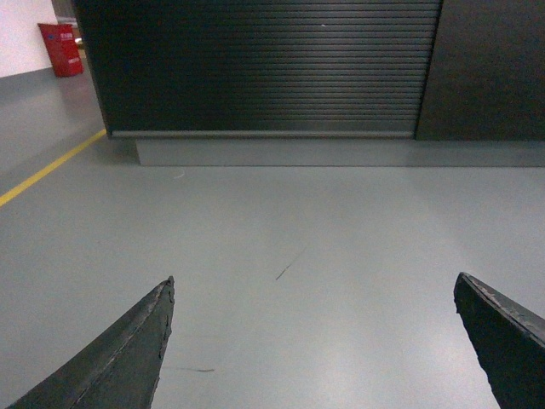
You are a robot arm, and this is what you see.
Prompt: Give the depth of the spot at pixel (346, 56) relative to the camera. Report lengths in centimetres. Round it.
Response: 129 centimetres

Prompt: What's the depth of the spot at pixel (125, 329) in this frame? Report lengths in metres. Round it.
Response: 0.08 metres

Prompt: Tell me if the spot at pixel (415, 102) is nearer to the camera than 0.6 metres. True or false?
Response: False

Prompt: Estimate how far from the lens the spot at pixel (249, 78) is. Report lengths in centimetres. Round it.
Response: 135 centimetres

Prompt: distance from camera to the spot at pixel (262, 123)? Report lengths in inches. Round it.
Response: 56 inches

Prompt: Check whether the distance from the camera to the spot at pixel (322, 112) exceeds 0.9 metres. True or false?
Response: True

